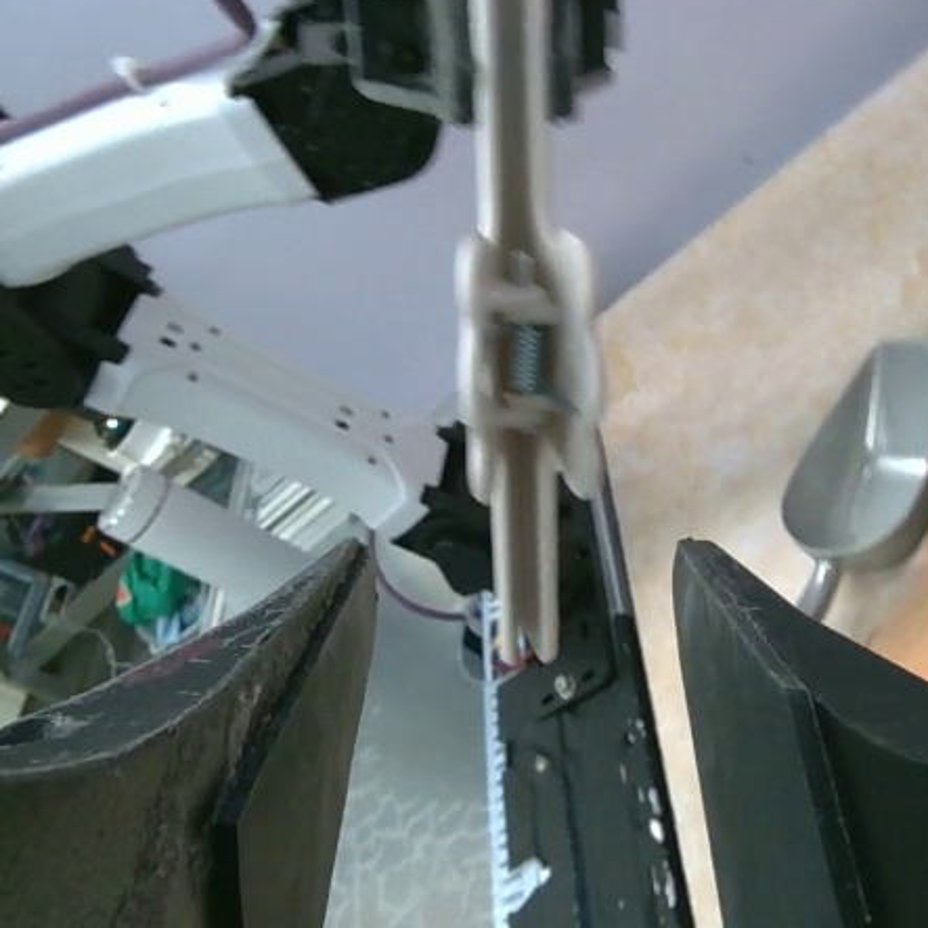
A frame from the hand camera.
Q: Checking: how far is the grey metal scoop from my camera right now?
[A] 23.6 cm
[B] 50.7 cm
A: [B] 50.7 cm
Q: Is the gripper currently to the right of the grey metal scoop, so that it must move left?
[A] Yes
[B] No
A: [B] No
